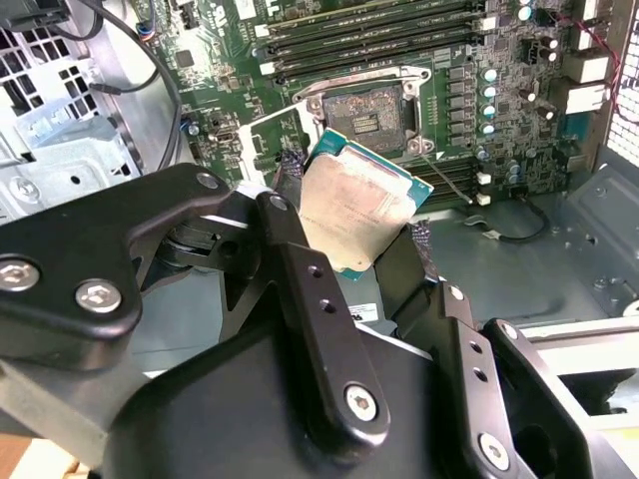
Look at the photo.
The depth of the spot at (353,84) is 28.8 cm.
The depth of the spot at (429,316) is 10.9 cm.
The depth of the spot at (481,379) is 8.3 cm.
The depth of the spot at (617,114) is 25.8 cm.
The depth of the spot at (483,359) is 8.8 cm.
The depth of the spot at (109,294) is 6.4 cm.
